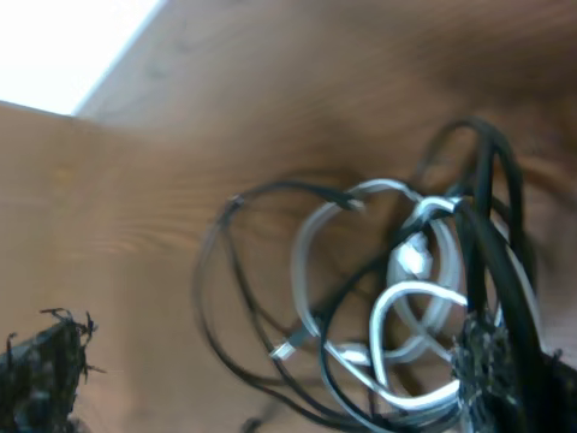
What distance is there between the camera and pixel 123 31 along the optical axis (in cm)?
61.2

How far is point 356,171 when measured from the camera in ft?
0.811

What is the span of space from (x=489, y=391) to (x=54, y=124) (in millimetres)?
1046

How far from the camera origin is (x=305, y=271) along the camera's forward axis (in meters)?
0.271

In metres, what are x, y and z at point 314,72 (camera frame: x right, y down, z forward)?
(0.018, -0.104, 0.285)

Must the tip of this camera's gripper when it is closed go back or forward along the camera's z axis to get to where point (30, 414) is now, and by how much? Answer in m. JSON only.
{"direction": "back", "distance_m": 0.019}

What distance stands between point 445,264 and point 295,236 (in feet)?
0.364

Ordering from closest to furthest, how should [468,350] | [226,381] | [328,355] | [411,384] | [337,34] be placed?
[468,350], [411,384], [328,355], [337,34], [226,381]

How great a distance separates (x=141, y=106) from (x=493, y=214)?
1.661ft

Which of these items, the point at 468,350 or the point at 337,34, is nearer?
the point at 468,350

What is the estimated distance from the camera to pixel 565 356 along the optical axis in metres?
0.161

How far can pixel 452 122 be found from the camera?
0.670ft

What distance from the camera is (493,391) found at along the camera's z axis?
85 mm

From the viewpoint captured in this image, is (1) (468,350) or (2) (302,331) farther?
(2) (302,331)

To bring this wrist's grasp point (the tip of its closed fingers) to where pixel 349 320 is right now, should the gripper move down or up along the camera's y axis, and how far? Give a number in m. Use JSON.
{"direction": "down", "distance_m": 0.029}

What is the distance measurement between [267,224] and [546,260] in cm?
18.6

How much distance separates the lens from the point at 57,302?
33.16 inches

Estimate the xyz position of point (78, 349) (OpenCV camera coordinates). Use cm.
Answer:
(-5.2, 3.3, 9.3)

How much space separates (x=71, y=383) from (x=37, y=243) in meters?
0.930

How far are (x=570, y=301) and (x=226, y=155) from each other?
278mm

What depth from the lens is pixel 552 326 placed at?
6.50 inches

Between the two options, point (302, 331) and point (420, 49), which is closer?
point (420, 49)

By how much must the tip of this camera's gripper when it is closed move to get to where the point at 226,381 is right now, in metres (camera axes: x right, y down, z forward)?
(-0.045, 0.106, 0.233)

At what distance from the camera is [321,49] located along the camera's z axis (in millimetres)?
282

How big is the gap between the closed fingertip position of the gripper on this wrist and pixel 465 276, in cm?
13.0

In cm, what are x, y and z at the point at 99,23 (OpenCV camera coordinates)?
(-29.9, -30.5, 59.0)

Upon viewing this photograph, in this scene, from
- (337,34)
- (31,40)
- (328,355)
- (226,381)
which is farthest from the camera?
(31,40)
